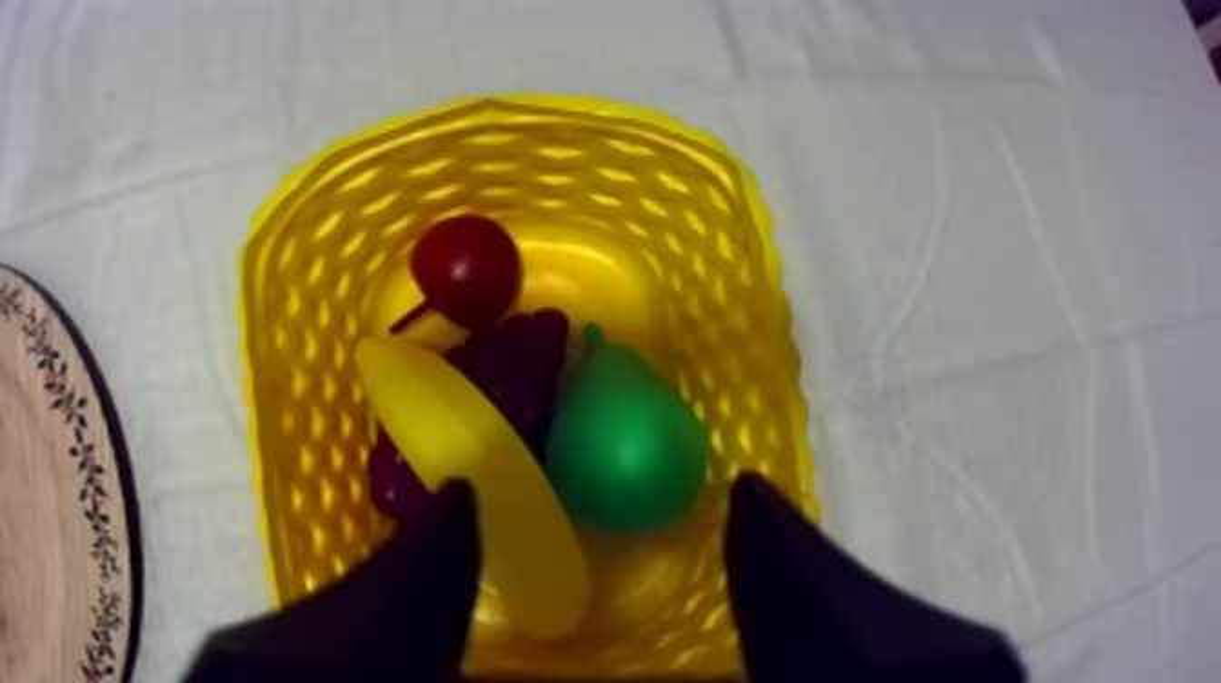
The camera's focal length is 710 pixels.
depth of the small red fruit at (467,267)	27.4 centimeters.
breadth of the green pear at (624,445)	6.3 centimeters.
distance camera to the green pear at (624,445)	25.9 centimeters.
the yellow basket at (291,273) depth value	22.9 centimeters.
